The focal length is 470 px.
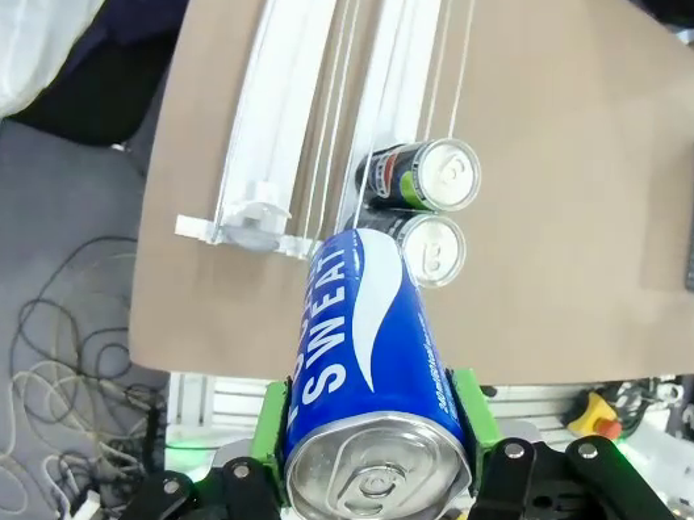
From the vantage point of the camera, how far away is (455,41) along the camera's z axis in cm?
49.0

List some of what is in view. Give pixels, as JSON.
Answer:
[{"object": "white wire dispenser", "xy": [326, 88]}, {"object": "slim blue can", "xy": [366, 335]}]

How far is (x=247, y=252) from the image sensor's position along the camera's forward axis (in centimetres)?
44.7

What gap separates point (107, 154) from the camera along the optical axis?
1.223 metres

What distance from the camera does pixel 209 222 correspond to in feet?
1.408

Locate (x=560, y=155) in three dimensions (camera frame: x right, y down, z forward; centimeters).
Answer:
(27.2, -13.5, 55.5)

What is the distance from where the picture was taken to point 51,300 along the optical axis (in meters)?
1.195

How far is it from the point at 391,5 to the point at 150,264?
360 mm

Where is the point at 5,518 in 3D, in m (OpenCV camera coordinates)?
(-1.175, 0.870, 1.149)

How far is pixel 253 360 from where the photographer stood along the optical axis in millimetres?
462

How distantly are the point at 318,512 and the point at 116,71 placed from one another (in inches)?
36.91

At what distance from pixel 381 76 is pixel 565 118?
0.861ft

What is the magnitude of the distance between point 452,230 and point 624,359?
49.5 cm

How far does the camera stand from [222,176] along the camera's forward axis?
42.6 centimetres

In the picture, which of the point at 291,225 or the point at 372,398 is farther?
the point at 291,225

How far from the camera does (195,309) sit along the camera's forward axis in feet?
1.438

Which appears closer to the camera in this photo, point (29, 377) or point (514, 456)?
point (514, 456)

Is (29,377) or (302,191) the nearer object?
(302,191)
